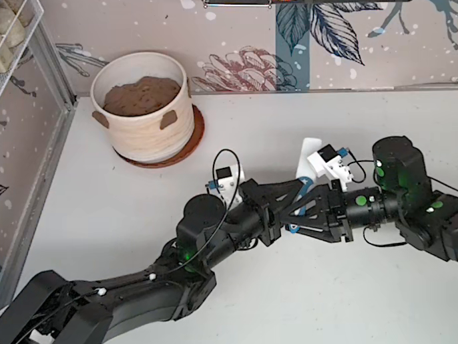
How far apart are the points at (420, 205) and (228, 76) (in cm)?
70.6
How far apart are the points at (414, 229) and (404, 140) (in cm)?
12.5
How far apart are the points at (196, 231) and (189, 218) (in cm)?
2.3
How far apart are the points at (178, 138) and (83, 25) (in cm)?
35.9
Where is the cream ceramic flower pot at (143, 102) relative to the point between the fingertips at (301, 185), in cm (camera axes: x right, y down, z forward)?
-33.4, -15.4, 26.1
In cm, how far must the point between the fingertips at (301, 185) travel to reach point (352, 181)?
9.0
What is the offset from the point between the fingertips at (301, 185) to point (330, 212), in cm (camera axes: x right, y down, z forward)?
3.6, 2.9, -10.1
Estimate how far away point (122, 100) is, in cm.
108.0
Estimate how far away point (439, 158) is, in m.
1.100
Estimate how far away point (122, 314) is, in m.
0.520
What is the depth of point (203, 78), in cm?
125.0
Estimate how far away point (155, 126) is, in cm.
98.4
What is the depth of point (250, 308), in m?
0.887
